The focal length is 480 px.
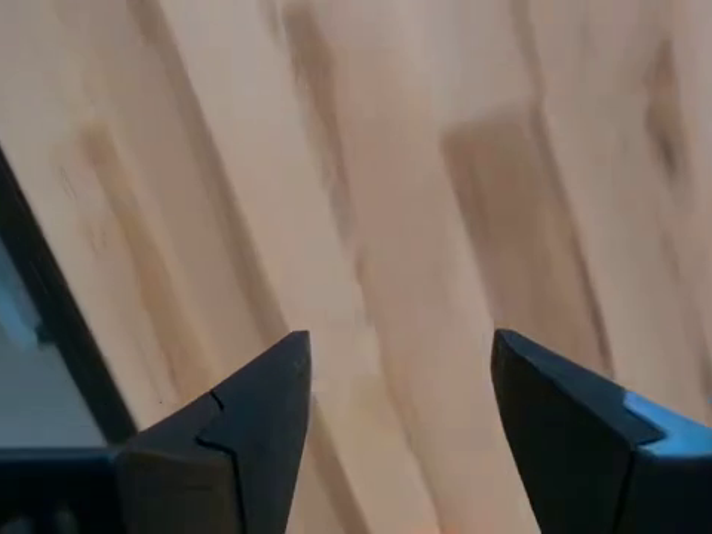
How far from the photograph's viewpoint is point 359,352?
0.214 metres

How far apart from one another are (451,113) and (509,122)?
22mm

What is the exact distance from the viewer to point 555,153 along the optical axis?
182mm

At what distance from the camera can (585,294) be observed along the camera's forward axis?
0.195 metres

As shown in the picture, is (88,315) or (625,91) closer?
(625,91)

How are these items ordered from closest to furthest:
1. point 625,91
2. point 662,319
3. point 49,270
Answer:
1. point 625,91
2. point 662,319
3. point 49,270

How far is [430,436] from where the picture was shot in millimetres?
221

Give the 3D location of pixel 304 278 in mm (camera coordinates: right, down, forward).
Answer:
(-22, 5, 208)

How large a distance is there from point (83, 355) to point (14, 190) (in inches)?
3.19

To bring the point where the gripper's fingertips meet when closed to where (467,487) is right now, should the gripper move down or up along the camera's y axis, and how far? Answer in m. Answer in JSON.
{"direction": "down", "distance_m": 0.085}

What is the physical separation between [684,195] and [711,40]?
0.178ft

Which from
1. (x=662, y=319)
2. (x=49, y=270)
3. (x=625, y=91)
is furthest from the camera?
(x=49, y=270)

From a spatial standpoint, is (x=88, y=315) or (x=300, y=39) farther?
(x=88, y=315)

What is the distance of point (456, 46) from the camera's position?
0.580 feet

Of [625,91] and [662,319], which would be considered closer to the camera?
[625,91]

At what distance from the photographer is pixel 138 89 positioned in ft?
0.639

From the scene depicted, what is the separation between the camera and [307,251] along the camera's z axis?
0.205 metres

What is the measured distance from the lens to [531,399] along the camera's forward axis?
8.6 centimetres

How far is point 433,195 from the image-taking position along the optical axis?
7.57 inches

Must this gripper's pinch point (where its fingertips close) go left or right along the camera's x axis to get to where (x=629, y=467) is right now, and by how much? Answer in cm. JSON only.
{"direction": "right", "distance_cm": 2.3}

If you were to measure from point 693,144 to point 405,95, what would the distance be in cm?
10.8

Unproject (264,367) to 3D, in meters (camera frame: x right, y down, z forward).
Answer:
(-0.016, 0.018, 0.085)

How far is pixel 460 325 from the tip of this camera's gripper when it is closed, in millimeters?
102

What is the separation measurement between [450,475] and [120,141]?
20.9cm

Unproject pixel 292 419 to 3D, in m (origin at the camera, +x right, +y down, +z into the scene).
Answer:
(-0.011, 0.027, 0.086)

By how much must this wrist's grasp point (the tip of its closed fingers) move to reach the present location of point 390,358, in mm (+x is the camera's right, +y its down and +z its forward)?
(4, 22, 104)

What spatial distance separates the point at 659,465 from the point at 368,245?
15.2 centimetres
